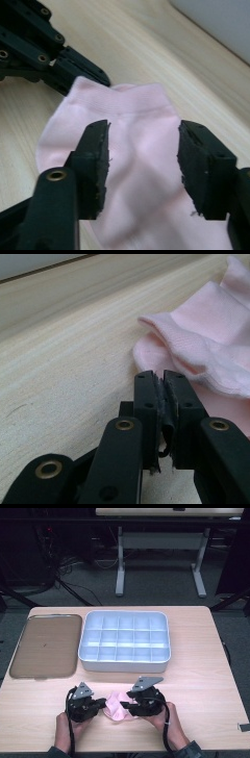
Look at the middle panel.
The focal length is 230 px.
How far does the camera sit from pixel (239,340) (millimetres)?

139 mm

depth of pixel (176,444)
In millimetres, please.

71 mm

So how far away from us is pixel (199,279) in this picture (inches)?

7.0 in

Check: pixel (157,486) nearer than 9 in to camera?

yes

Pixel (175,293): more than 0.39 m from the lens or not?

no

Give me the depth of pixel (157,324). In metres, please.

0.113 m

